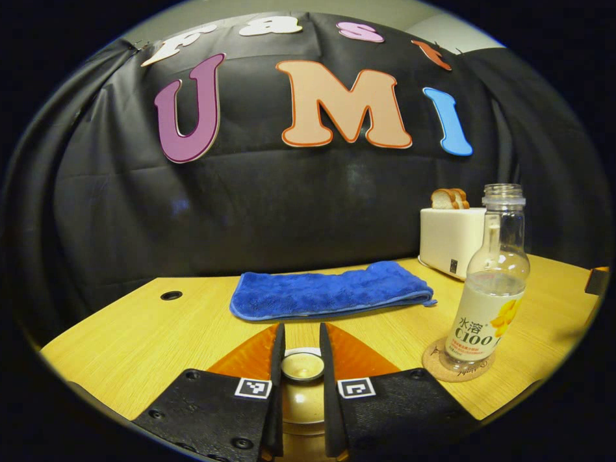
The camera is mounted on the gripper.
sensor-to-teacup lid @ (x=302, y=366) distance (inches) = 3.7
the folded blue towel @ (x=329, y=291) camera depth (inches) = 12.0
measured distance the folded blue towel @ (x=329, y=291) to the cork coaster @ (x=436, y=367) (inches) = 8.0
farther object (the cork coaster @ (x=436, y=367) | point (x=385, y=302)) = point (x=385, y=302)
